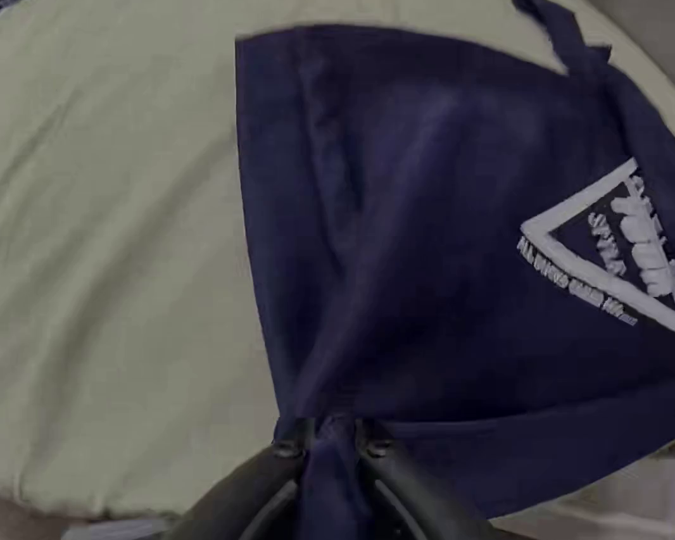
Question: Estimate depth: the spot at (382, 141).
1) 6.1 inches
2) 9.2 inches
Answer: 2

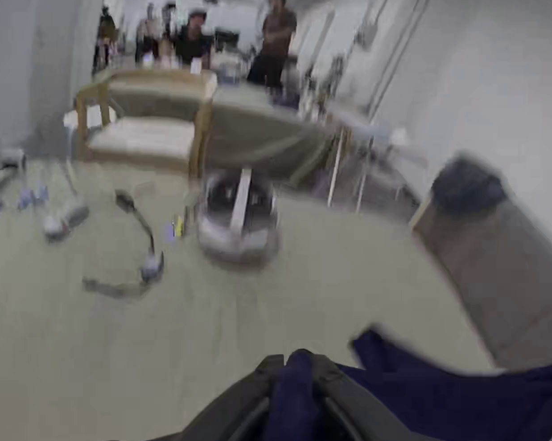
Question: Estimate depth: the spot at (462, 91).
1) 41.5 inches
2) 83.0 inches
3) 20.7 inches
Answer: 2

